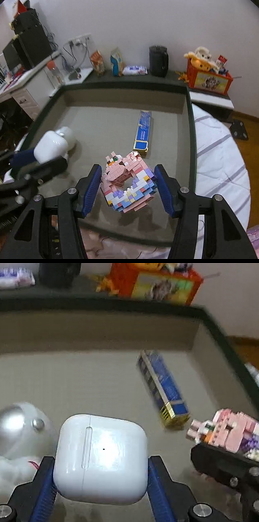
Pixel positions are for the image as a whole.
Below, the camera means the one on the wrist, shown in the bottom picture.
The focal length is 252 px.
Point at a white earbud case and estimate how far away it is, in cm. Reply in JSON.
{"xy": [100, 459], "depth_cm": 10.2}
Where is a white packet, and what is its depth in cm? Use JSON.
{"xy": [10, 277], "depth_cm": 83.1}
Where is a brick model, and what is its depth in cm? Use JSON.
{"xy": [236, 438], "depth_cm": 14.9}
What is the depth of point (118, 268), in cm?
89.3
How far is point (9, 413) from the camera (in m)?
0.15
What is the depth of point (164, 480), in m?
0.09
